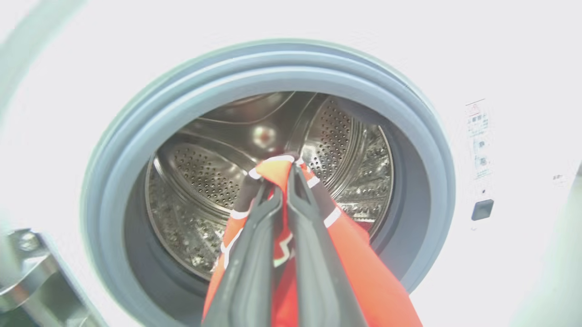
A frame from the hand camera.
Can you tell how far pixel (499,244) is from the camera? [mm] Just the number.
246
Tell me if pixel (282,27) is nearer to the camera than 80 mm. Yes or no?
No
Find the distance between pixel (282,27) and pixel (165,118). [mm] Just the number.
99
Distance between pixel (56,279) and pixel (499,244) please
[mm] Just the number.
436
Would you say pixel (72,78) sits under 80 mm away from the camera? Yes or no?
No
What's the distance to pixel (165,118) from the camera position? [mm] Just the number.
154
